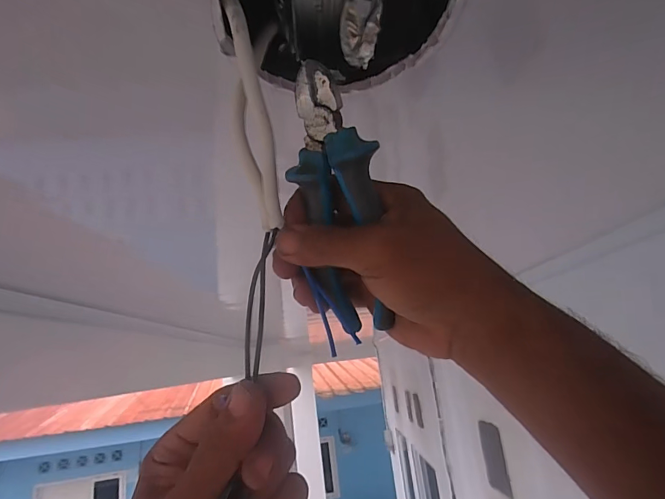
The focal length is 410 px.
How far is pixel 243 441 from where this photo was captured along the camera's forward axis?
0.195m

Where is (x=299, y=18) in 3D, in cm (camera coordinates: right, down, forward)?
(-2.2, -15.5, 27.7)

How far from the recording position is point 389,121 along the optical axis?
1182 mm

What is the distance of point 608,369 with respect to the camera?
179mm

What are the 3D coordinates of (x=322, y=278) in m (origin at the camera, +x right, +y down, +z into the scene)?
(-0.006, 0.017, 0.247)

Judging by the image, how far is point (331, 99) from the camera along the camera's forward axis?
0.683 ft

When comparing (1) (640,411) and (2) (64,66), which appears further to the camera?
(2) (64,66)

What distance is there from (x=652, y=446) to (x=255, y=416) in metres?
0.166

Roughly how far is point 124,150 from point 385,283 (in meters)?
1.256

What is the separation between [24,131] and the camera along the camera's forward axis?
1017 mm

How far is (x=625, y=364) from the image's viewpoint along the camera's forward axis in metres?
0.182

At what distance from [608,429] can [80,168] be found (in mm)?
1263

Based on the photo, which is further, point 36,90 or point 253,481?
point 36,90

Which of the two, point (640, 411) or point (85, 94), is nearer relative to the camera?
point (640, 411)

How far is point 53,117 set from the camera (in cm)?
109.7

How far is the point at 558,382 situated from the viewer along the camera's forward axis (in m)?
0.184

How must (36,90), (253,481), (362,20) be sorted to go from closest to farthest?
(253,481), (362,20), (36,90)

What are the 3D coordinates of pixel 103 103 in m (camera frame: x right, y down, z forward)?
(-0.649, -0.415, 1.170)

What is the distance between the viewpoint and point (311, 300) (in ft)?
0.797

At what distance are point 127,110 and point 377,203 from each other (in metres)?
1.224

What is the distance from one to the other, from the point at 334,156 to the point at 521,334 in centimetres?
12.5

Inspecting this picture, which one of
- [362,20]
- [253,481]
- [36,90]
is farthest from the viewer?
[36,90]

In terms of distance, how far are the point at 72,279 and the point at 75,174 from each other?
10.90 inches
